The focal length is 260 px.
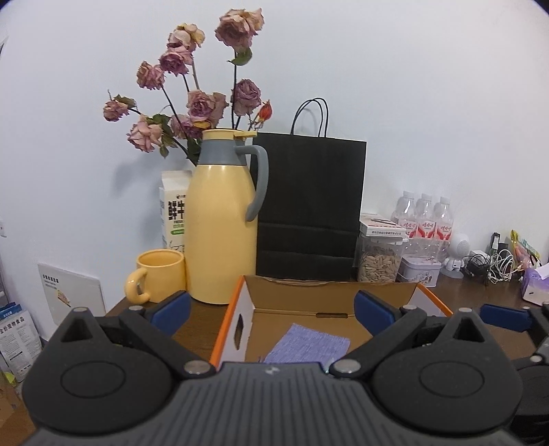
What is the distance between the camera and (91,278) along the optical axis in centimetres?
76.6

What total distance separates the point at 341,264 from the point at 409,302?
0.189 meters

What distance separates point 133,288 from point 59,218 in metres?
0.694

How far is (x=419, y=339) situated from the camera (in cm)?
8.0

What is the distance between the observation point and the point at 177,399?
45 mm

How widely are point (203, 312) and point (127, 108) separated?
1.555ft

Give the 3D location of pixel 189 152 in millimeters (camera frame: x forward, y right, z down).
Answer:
(525, -183, -169)

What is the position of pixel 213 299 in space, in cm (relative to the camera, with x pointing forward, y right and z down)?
(44.5, -10.9, 12.7)

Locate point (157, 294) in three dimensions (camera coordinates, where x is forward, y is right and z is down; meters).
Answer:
(0.425, -0.211, 0.119)

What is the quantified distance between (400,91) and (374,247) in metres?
0.442

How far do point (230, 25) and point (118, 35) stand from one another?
644mm

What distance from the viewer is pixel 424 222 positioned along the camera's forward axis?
61.0 centimetres

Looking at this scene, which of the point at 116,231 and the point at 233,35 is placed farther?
the point at 116,231

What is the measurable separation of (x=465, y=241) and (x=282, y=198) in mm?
546

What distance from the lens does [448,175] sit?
613 millimetres

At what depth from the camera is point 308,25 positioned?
21.32 inches

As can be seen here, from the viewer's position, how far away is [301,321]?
0.414 metres

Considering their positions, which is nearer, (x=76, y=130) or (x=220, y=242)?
(x=220, y=242)

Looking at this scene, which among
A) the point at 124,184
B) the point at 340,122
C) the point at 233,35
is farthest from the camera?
the point at 124,184

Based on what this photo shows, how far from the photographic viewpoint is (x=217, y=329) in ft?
1.238

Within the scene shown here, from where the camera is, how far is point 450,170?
1.999ft

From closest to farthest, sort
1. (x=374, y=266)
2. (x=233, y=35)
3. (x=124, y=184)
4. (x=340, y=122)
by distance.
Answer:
(x=233, y=35), (x=374, y=266), (x=340, y=122), (x=124, y=184)
